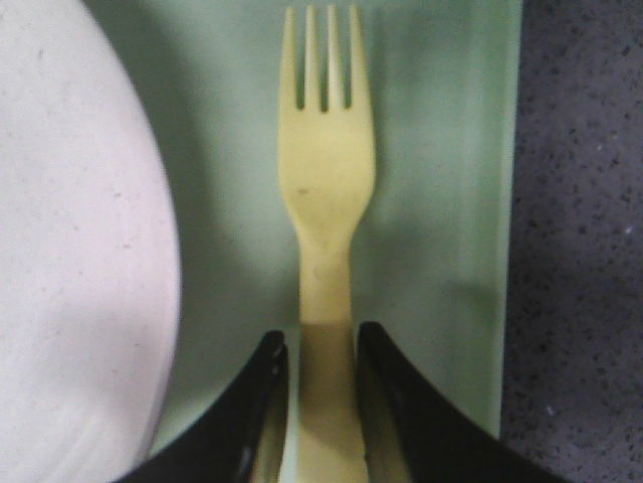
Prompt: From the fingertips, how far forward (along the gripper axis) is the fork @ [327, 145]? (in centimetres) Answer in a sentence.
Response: The gripper's remaining advance to be level with the fork @ [327, 145] is 2.4 cm.

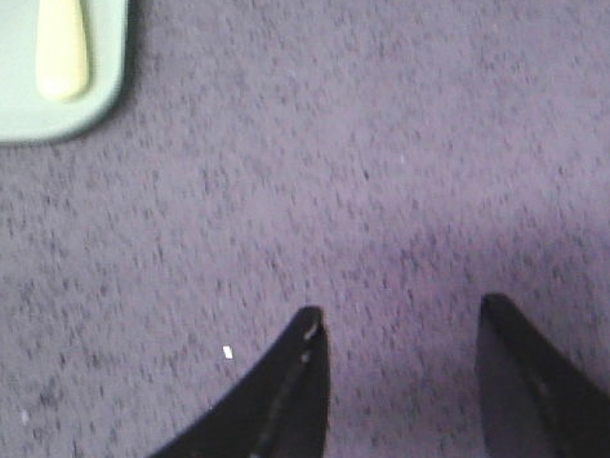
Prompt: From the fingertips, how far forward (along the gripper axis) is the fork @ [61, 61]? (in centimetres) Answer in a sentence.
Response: The gripper's remaining advance to be level with the fork @ [61, 61] is 20.0 cm.

